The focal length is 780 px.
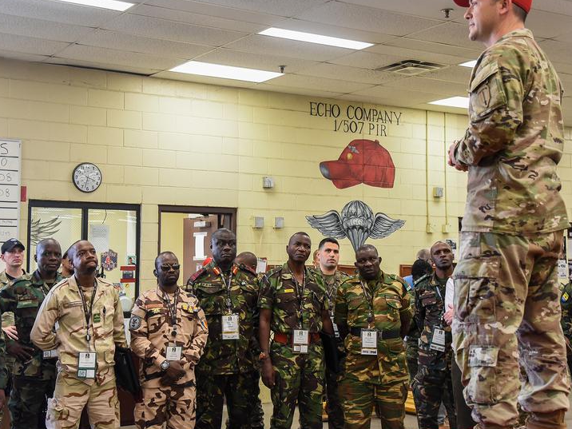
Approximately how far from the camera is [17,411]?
18.7 ft

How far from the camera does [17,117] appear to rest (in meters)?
7.87

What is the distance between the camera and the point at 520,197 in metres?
2.25

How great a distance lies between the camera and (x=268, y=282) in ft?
20.4

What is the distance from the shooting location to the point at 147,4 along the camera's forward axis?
636 centimetres

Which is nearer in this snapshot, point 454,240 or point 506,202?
point 506,202

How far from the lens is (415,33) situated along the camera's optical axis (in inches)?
287

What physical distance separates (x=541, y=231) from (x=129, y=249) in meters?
6.75

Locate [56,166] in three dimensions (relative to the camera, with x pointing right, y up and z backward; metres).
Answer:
(-2.39, 0.50, -8.07)

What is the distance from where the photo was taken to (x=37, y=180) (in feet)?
26.1

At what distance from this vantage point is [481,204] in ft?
7.54

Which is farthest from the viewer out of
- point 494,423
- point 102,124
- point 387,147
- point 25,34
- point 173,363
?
point 387,147

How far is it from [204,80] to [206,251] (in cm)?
264

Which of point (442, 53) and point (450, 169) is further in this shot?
point (450, 169)

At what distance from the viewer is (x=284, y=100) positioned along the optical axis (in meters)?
9.69

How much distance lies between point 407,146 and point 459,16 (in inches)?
154

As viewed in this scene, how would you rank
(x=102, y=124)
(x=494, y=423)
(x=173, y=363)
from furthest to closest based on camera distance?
(x=102, y=124)
(x=173, y=363)
(x=494, y=423)

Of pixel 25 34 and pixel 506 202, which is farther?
pixel 25 34

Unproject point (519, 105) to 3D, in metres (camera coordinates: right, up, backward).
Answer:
(0.66, 0.31, -2.22)

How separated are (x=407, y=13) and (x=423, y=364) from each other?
2977 mm

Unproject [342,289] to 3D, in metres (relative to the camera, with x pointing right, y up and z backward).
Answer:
(0.45, -0.60, -6.31)

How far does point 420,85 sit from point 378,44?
184 cm

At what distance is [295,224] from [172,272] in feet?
13.0
